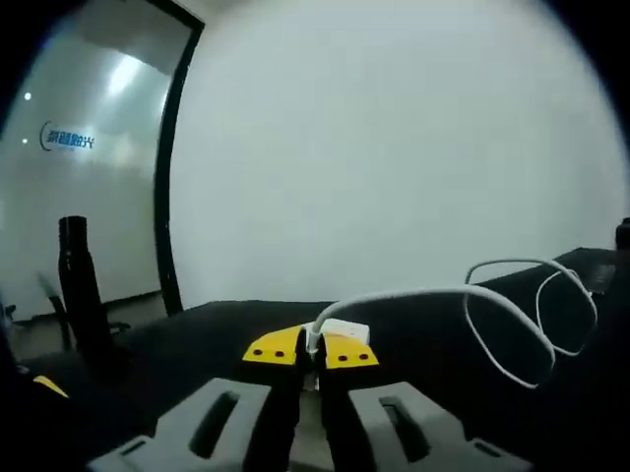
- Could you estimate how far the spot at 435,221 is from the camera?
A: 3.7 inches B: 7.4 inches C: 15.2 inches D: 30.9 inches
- C
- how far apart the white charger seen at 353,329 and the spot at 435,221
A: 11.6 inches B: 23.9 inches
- A
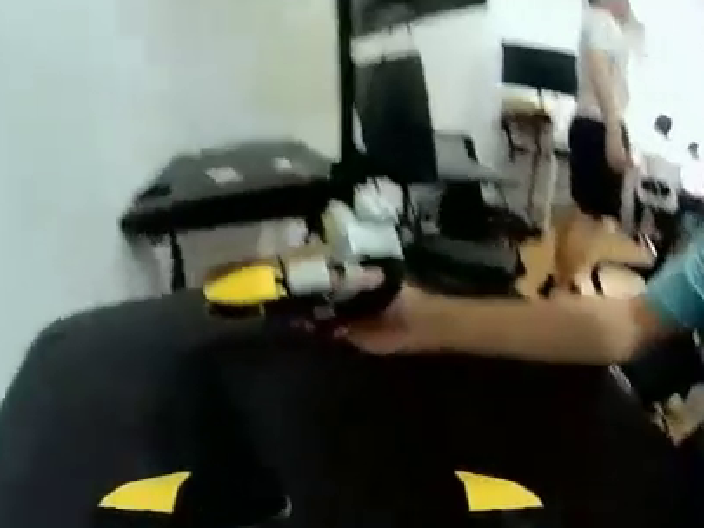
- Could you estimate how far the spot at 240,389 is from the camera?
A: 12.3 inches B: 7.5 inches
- A
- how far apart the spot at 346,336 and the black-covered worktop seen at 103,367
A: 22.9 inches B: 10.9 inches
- B
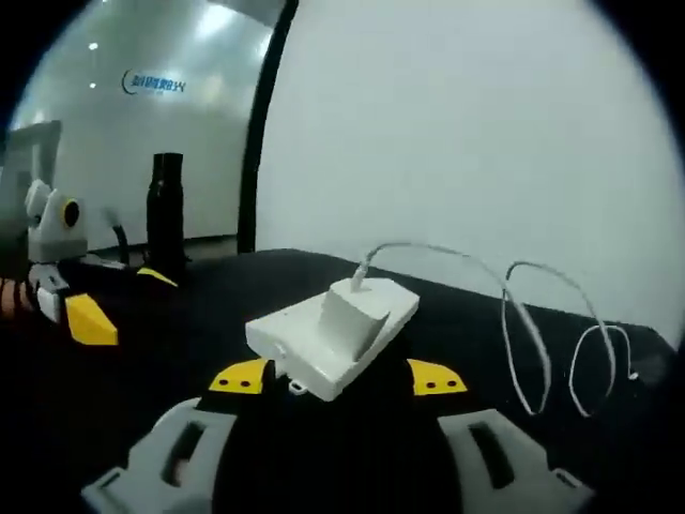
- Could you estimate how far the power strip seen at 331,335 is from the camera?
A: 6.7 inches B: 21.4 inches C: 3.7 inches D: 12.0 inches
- A
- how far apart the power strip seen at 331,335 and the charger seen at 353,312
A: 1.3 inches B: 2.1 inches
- A
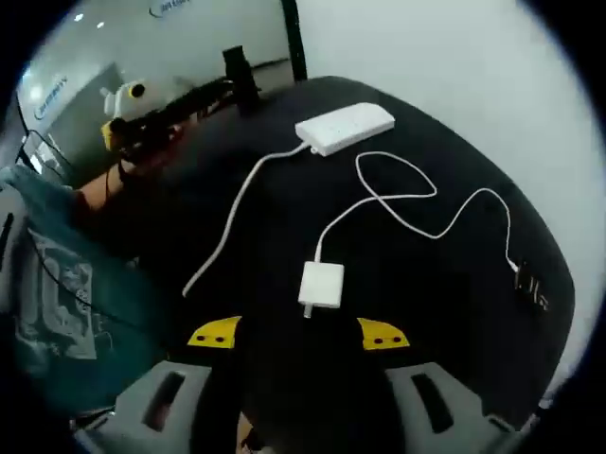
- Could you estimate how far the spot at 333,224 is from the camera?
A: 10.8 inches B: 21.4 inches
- A
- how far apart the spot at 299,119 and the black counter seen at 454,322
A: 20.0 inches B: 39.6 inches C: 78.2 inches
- A
